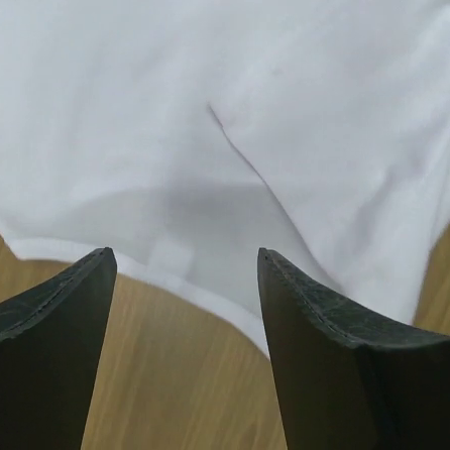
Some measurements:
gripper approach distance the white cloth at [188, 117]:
4.6 in.
